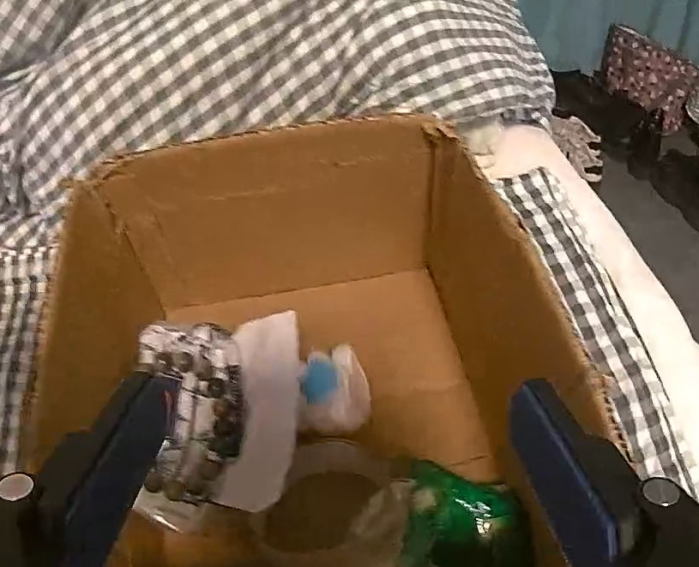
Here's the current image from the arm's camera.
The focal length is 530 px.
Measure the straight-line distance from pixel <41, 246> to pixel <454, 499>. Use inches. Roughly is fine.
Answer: roughly 17 inches
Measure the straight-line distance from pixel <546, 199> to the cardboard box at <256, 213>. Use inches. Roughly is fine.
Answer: roughly 10 inches
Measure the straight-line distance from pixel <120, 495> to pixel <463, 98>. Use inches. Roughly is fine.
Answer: roughly 16 inches
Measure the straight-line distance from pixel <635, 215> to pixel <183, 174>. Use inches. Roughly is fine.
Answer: roughly 53 inches
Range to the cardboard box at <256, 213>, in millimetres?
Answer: roughly 336 millimetres
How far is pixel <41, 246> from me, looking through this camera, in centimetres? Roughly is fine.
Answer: roughly 46 centimetres
